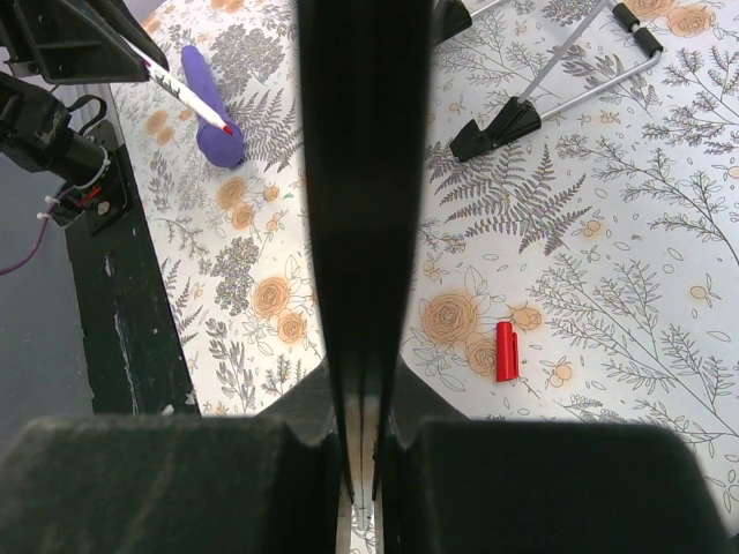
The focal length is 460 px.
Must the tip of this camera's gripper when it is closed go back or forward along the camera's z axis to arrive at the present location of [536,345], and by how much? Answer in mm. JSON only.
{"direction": "forward", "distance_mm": 165}

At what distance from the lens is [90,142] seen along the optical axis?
0.586 m

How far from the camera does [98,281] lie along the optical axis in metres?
0.540

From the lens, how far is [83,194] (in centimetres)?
59.8

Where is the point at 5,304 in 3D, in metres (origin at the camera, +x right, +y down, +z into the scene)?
(-0.495, 0.030, 0.609)

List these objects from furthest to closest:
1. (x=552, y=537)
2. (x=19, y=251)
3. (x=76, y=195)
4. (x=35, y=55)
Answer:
1. (x=19, y=251)
2. (x=76, y=195)
3. (x=35, y=55)
4. (x=552, y=537)

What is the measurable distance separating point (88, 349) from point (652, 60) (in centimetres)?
61.1

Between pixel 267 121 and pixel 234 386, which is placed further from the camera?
pixel 267 121

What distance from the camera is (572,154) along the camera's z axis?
0.352 meters

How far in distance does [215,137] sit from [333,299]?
19.08 inches

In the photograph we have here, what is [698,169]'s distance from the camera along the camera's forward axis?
0.311m

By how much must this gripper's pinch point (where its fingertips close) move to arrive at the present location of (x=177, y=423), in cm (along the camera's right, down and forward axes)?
(-1.3, -0.8, -11.5)

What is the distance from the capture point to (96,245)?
1.863 feet

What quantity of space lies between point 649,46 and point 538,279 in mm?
207

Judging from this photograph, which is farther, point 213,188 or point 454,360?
point 213,188

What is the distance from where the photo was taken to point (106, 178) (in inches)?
23.44

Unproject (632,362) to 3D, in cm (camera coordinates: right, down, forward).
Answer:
(16.7, 5.1, 28.6)

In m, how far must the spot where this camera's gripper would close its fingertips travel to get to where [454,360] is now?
0.198

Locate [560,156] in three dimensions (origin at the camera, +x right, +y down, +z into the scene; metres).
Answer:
(0.150, -0.099, 0.356)

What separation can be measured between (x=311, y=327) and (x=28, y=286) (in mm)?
457

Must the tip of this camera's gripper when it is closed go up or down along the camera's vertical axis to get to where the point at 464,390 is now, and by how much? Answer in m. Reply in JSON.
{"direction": "down", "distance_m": 0.058}

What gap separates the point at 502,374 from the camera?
0.309 metres

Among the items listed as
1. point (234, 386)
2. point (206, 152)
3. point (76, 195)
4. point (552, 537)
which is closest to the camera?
point (552, 537)

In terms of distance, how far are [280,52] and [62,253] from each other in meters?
0.385

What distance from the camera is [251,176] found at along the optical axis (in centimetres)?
49.3

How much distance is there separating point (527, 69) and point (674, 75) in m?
0.113
